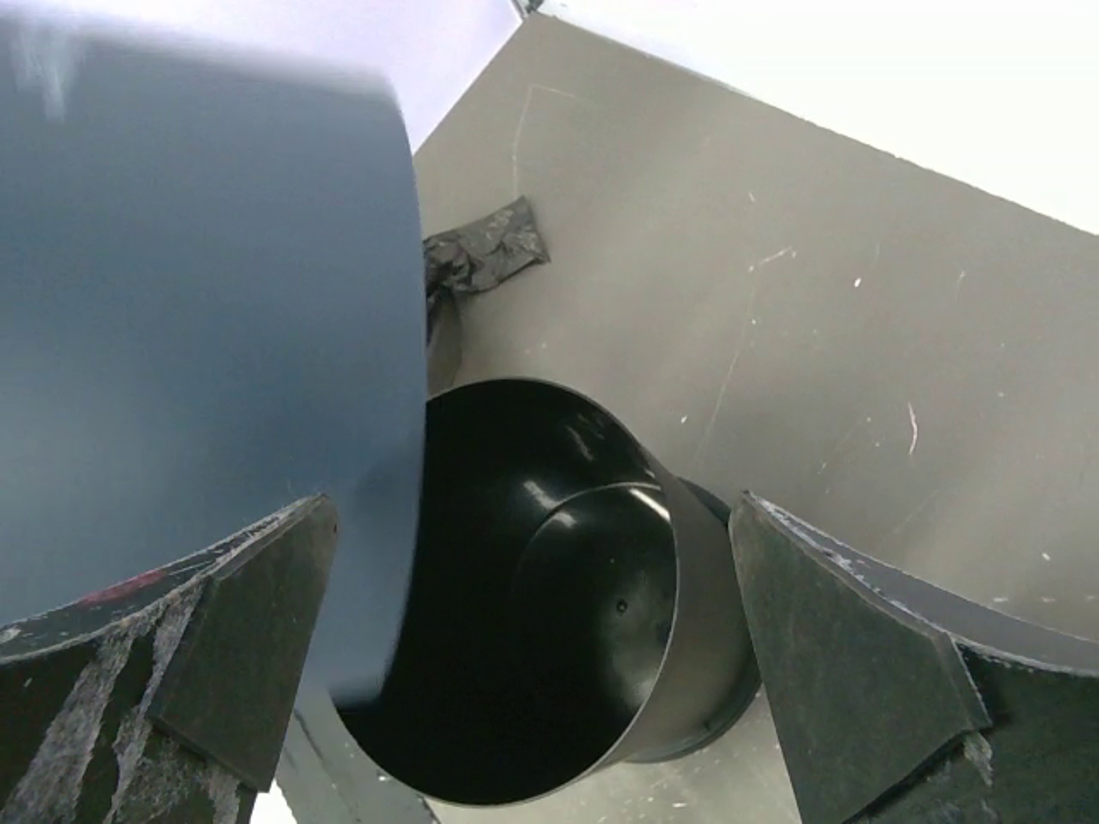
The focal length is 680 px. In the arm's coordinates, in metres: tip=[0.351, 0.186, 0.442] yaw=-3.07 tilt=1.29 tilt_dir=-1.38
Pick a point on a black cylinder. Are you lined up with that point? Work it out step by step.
Black cylinder: pixel (574, 639)
Where the gripper would land if lowered vertically: (700, 606)
Offset right in the image ≈ -0.144 m
Offset up in the image ≈ 0.002 m
Image right, in the arm's axes = (cos(yaw), sin(yaw)) = (cos(-3.07), sin(-3.07)) = (-0.997, -0.072)
Image up, in the arm's axes = (-sin(yaw), cos(yaw)) = (0.072, -0.997)
Move = offset right * image right + offset up * image up = -0.144 * (-0.997, -0.072) + 0.002 * (0.072, -0.997) = (0.144, 0.008) m
Goal = tip + move = (0.351, 0.186) + (0.144, 0.008) = (0.495, 0.194) m
Length of the move = sqrt(0.144^2 + 0.008^2) = 0.144 m
Lined up (within 0.02 m)? 0.144 >= 0.02, so no
